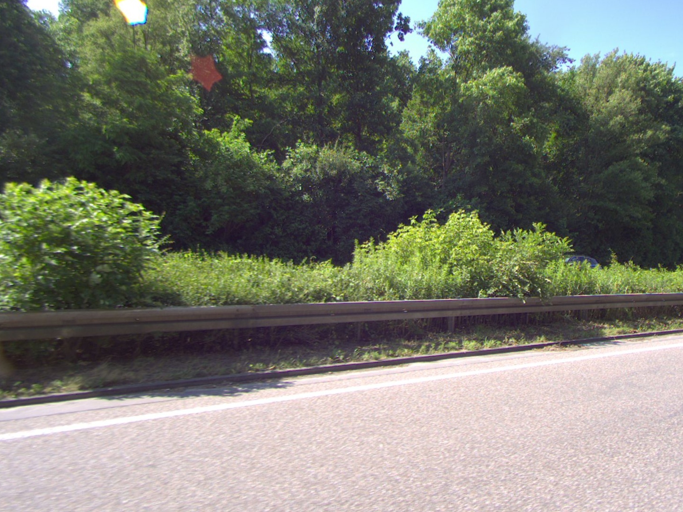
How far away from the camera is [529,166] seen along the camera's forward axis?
3092 cm

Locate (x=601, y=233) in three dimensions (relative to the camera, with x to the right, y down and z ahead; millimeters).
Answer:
(22027, -1863, 38121)

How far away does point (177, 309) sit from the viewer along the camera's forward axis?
604cm

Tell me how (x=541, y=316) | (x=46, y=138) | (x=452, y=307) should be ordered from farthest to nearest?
(x=46, y=138) → (x=541, y=316) → (x=452, y=307)

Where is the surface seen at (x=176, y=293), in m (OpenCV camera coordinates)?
(-2.21, 0.49, 6.40)

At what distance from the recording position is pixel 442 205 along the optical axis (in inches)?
1164

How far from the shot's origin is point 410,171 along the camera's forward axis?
96.3 feet

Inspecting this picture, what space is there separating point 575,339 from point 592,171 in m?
33.0

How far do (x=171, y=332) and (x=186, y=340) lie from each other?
0.65 metres

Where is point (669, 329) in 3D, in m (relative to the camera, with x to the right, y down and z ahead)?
(7.65, 1.64, 10.39)

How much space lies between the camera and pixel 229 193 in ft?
73.4

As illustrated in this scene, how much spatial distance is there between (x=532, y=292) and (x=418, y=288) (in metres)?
2.57

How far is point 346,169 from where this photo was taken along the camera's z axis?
25521mm

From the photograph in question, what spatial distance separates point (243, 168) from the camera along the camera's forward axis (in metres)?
22.8

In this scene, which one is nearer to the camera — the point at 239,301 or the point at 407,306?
the point at 239,301

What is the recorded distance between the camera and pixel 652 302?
1160 centimetres

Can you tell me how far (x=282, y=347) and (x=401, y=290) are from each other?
2486 mm

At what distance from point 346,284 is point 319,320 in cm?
117

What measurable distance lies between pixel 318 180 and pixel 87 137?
10.4 meters

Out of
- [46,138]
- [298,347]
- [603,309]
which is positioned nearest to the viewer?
[298,347]

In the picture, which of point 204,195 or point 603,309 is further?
point 204,195

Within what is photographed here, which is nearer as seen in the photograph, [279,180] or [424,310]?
[424,310]

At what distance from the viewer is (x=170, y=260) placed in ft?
25.7
